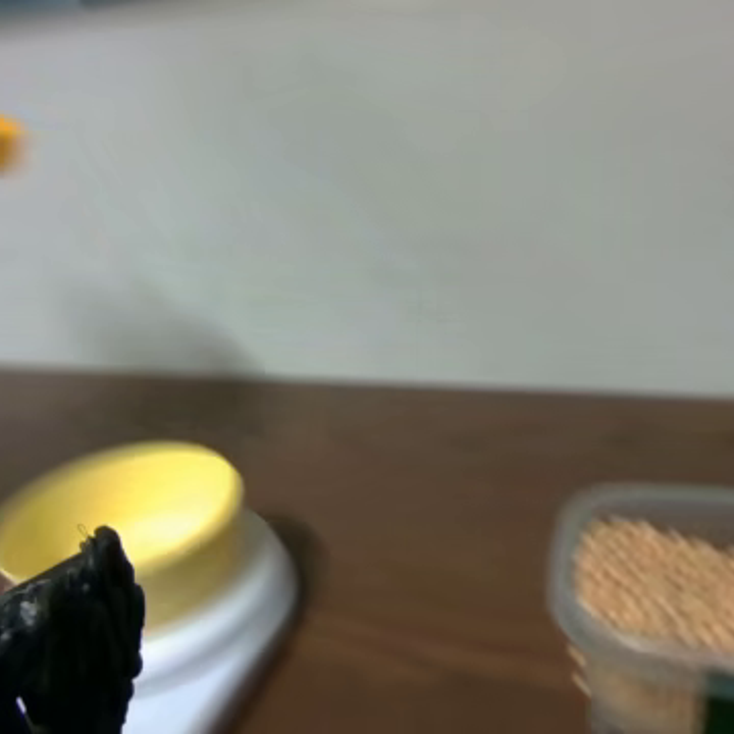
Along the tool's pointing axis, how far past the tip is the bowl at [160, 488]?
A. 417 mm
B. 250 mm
B. 250 mm
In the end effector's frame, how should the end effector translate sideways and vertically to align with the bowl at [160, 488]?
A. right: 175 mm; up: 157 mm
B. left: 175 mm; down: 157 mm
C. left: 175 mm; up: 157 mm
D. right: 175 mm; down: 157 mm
B. left: 175 mm; down: 157 mm
